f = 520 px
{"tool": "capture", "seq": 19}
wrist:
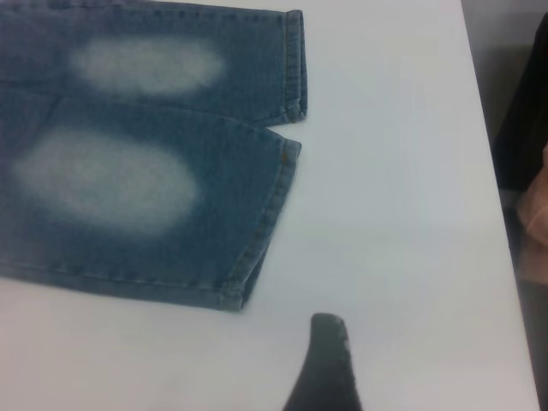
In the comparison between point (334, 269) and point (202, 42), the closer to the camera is point (334, 269).
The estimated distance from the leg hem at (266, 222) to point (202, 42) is 270 mm.
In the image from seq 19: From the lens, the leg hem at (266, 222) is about 481 mm away.
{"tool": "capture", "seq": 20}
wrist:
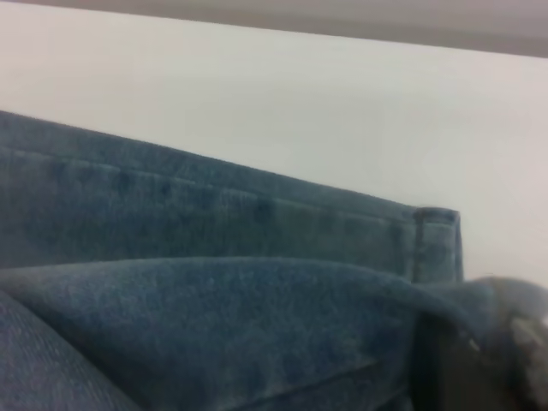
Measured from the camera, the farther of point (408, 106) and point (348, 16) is point (348, 16).
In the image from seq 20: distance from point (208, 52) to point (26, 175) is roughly 116 mm
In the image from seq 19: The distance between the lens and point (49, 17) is 658 mm.
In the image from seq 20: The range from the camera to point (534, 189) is 262 mm.
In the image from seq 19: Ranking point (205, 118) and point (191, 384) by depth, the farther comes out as point (205, 118).
